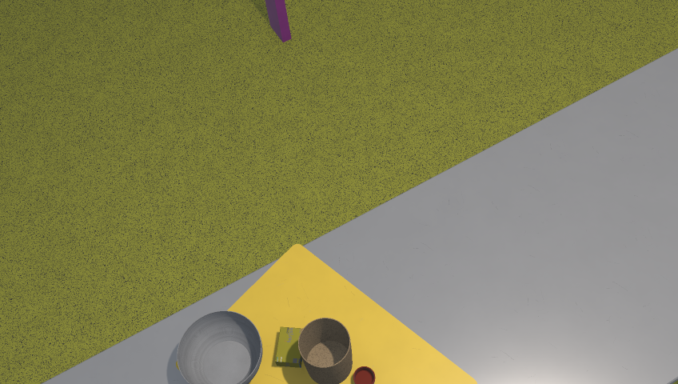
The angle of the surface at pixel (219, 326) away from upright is 29 deg.
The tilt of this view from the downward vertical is 33 deg.
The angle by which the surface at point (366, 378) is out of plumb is 90 deg.
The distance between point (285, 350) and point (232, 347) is 3.7 inches.
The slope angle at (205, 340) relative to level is 53 deg.
